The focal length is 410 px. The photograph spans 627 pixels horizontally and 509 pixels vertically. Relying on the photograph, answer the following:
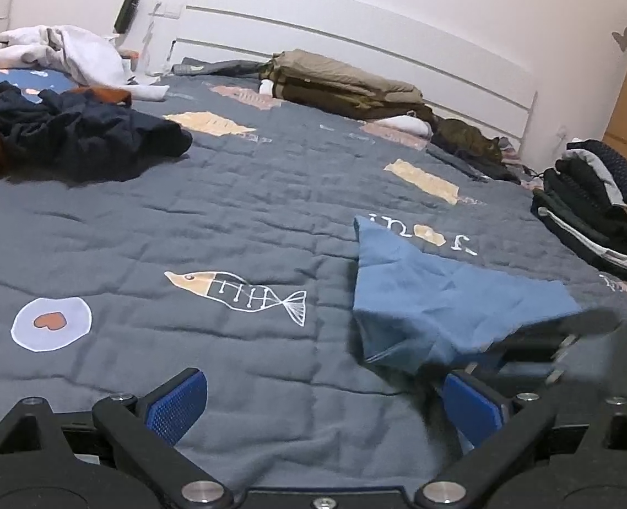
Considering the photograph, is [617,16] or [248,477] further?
[617,16]

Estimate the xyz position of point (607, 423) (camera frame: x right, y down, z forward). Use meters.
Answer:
(0.069, 0.039, 0.073)

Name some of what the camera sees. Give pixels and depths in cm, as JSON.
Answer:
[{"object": "blue garment", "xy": [446, 307], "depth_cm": 34.6}, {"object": "grey quilt", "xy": [149, 241], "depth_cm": 41.6}]

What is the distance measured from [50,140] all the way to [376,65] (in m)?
1.565

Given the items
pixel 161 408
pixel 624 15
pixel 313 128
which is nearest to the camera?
pixel 161 408

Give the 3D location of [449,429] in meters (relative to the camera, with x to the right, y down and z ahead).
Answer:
(0.108, 0.139, 0.295)

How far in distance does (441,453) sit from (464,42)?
6.276ft

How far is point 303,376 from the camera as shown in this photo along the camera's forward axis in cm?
31.4

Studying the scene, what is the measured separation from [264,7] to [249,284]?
164.7 centimetres

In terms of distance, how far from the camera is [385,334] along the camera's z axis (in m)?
0.334

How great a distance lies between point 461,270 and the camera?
0.565 metres

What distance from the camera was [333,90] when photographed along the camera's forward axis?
1474mm

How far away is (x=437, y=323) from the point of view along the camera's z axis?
0.328 metres

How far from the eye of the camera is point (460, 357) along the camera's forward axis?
31.0 centimetres

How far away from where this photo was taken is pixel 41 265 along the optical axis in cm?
32.8

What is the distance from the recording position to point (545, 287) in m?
0.594

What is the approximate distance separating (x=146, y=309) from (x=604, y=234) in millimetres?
990

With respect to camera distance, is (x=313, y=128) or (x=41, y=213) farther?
(x=313, y=128)
